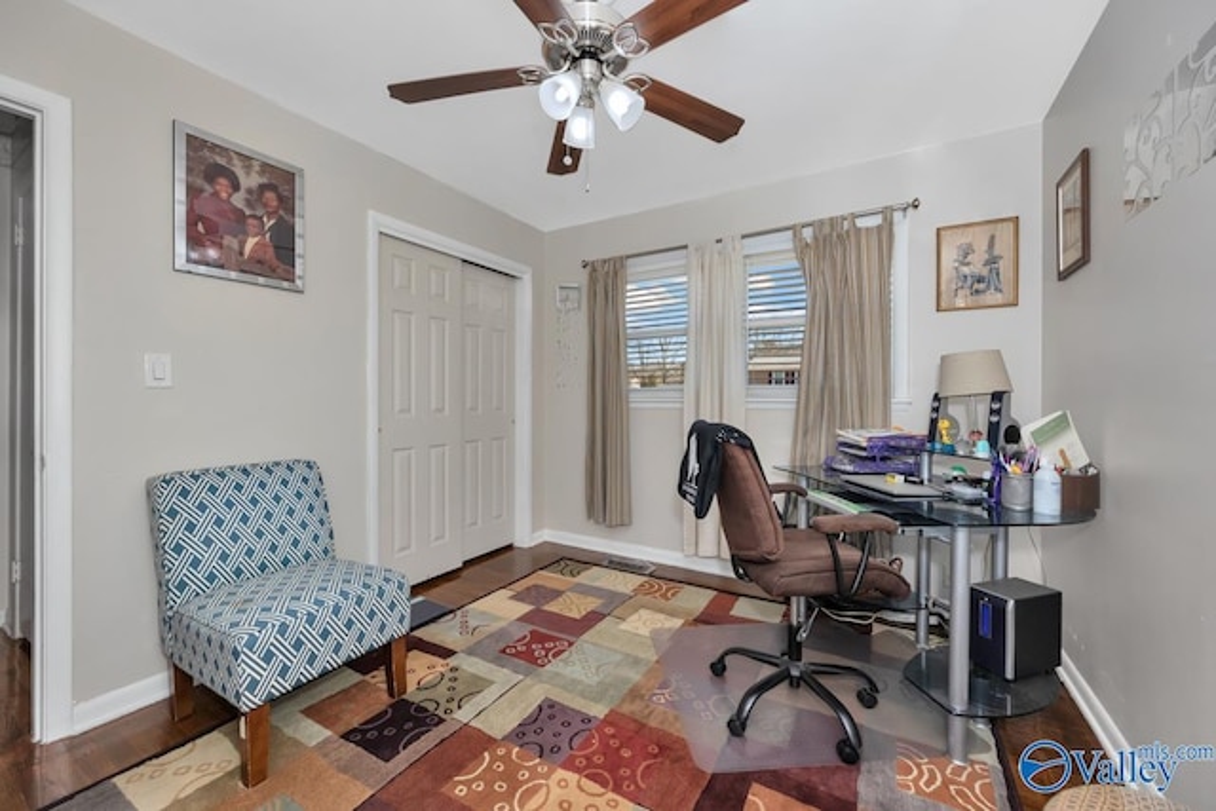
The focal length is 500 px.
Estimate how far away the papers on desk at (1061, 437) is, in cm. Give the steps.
Opposite edges: (1046, 415), (1071, 472)
Actual span ≈ 24.0 cm
Span in the image = sqrt((1071 - 1046)^2 + (472 - 415)^2) = 62 px
Depth = focal length * actual span / span in the image = 500 * 24.0 / 62 = 193.5 cm
